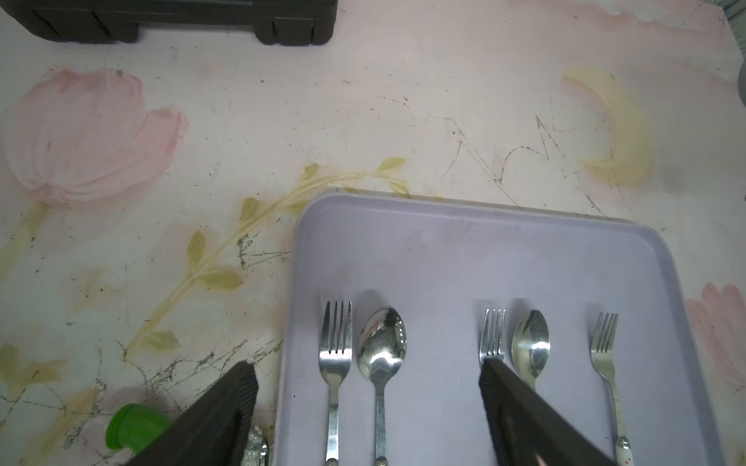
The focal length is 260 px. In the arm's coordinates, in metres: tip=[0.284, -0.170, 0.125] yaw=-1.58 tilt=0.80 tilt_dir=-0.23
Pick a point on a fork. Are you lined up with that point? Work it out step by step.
Fork: pixel (335, 343)
Going straight down, the gripper lands at: (339, 346)
Error right in the picture: about -0.003 m
Error up in the picture: about 0.002 m
Picture right, in the arm's axes = (cos(yaw), sin(yaw)) = (cos(-1.58), sin(-1.58)) = (-0.009, -1.000)
Picture up, in the arm's axes = (-sin(yaw), cos(yaw)) = (1.000, -0.009)
Move = error right * picture right + error up * picture up = -0.003 * (-0.009, -1.000) + 0.002 * (1.000, -0.009) = (0.002, 0.003) m
Goal = tip + move = (0.284, -0.170) + (0.002, 0.003) = (0.286, -0.167) m
Distance to move = sqrt(0.002^2 + 0.003^2) = 0.004 m
Lined up (within 0.02 m)? 0.004 < 0.02, so yes
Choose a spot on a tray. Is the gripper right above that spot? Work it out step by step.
Tray: pixel (436, 259)
Going straight down, the gripper lands at: (339, 346)
Error right in the picture: about 0.083 m
Error up in the picture: about 0.064 m
Picture right, in the arm's axes = (cos(yaw), sin(yaw)) = (cos(-1.58), sin(-1.58)) = (-0.009, -1.000)
Picture up, in the arm's axes = (-sin(yaw), cos(yaw)) = (1.000, -0.009)
Move = error right * picture right + error up * picture up = 0.083 * (-0.009, -1.000) + 0.064 * (1.000, -0.009) = (0.063, -0.084) m
Goal = tip + move = (0.284, -0.170) + (0.063, -0.084) = (0.347, -0.254) m
Distance to move = sqrt(0.063^2 + (-0.084)^2) = 0.105 m
Lined up (within 0.02 m)? 0.105 >= 0.02, so no
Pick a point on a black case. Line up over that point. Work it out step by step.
Black case: pixel (91, 21)
Going straight down, the gripper lands at: (339, 346)
Error right in the picture: about -0.190 m
Error up in the picture: about 0.213 m
Picture right, in the arm's axes = (cos(yaw), sin(yaw)) = (cos(-1.58), sin(-1.58)) = (-0.009, -1.000)
Picture up, in the arm's axes = (-sin(yaw), cos(yaw)) = (1.000, -0.009)
Move = error right * picture right + error up * picture up = -0.190 * (-0.009, -1.000) + 0.213 * (1.000, -0.009) = (0.215, 0.188) m
Goal = tip + move = (0.284, -0.170) + (0.215, 0.188) = (0.499, 0.018) m
Distance to move = sqrt(0.215^2 + 0.188^2) = 0.286 m
Lined up before moving (within 0.02 m)? 0.286 >= 0.02, so no
